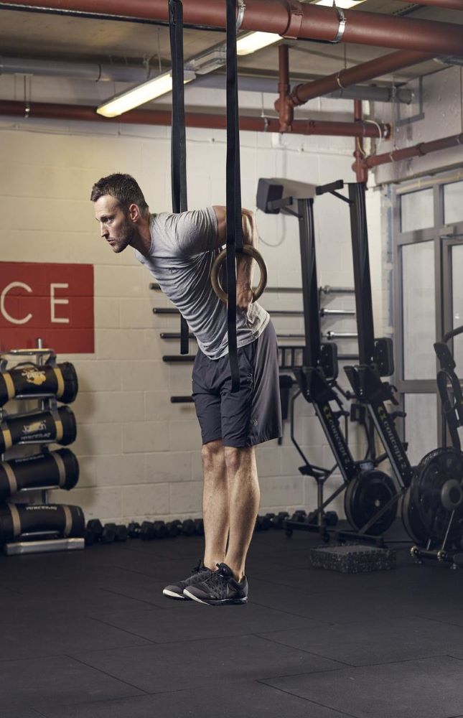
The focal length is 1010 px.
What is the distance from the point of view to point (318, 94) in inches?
267

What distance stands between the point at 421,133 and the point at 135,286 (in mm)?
2455

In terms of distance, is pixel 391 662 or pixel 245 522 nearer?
pixel 245 522

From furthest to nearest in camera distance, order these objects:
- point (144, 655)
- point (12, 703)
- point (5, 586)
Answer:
point (5, 586) > point (144, 655) > point (12, 703)

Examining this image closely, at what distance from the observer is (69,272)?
7105 mm

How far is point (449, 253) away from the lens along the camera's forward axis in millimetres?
7449

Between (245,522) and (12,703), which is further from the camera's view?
(12,703)

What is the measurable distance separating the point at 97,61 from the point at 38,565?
3.45 m

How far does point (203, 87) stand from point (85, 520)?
3.25 metres

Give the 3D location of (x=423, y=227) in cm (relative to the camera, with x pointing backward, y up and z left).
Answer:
(-778, 101, -148)

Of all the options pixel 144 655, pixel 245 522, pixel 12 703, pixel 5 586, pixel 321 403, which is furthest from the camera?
pixel 321 403

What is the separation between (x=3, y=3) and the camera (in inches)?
190

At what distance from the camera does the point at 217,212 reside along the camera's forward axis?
2.33m

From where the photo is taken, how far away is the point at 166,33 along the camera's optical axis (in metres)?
6.42

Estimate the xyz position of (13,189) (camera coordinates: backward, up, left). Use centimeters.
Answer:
(-695, 117, 150)

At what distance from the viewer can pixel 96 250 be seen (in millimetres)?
7199

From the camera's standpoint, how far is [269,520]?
24.5 ft

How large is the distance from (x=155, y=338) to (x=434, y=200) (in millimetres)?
2334

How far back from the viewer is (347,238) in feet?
26.5

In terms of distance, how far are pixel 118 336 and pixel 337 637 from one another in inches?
137

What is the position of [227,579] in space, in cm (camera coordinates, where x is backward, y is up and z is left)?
(-243, -53, 1)

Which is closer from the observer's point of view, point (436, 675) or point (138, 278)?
point (436, 675)

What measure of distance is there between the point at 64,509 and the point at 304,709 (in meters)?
3.53
